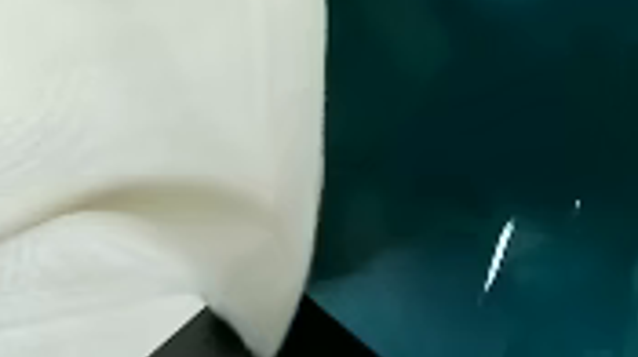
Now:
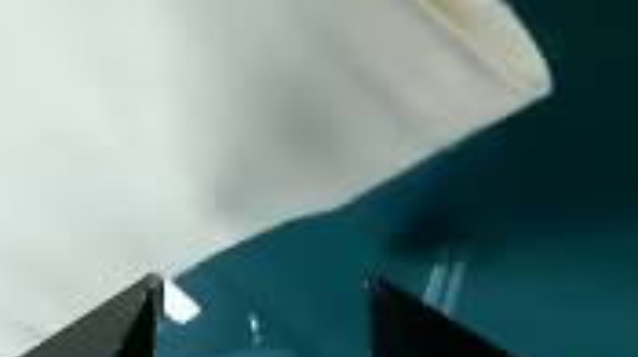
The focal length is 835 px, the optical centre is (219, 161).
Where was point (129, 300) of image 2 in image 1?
on the gripper
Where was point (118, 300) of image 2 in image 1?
on the gripper
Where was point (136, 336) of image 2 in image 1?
on the gripper
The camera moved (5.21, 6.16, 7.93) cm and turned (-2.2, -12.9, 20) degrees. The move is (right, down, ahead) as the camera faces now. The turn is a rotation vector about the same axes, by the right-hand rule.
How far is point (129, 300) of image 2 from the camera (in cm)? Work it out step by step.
Match in image 1: it moves with the camera, so can't triangulate
Depth by eye ≈ 15.0 cm
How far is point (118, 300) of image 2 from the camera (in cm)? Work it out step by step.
Match in image 1: it moves with the camera, so can't triangulate
Depth by eye ≈ 15.0 cm
